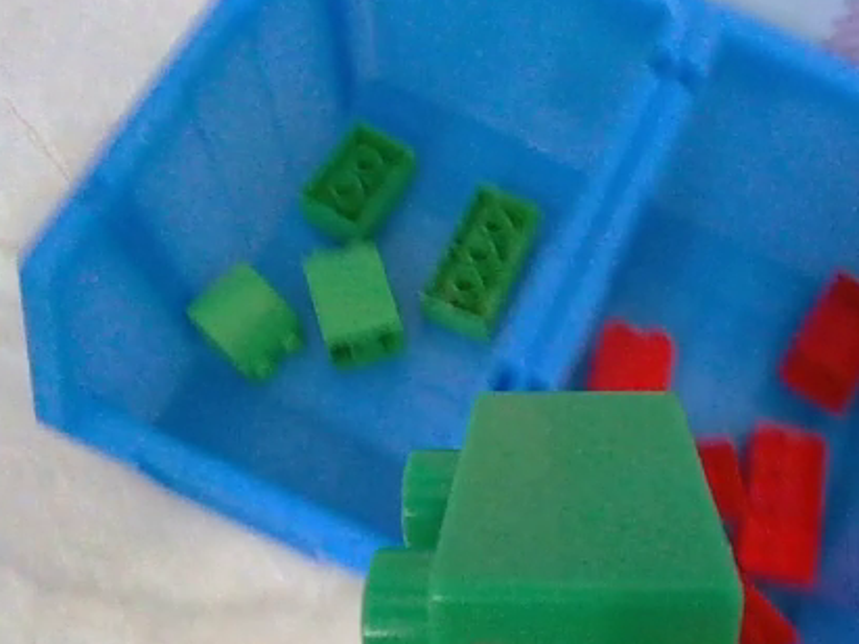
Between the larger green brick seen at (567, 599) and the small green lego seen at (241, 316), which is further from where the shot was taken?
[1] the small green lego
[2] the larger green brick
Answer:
[1] the small green lego
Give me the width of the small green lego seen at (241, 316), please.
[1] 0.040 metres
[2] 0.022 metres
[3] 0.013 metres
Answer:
[1] 0.040 metres
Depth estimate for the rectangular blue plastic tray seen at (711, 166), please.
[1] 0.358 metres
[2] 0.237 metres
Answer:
[1] 0.358 metres
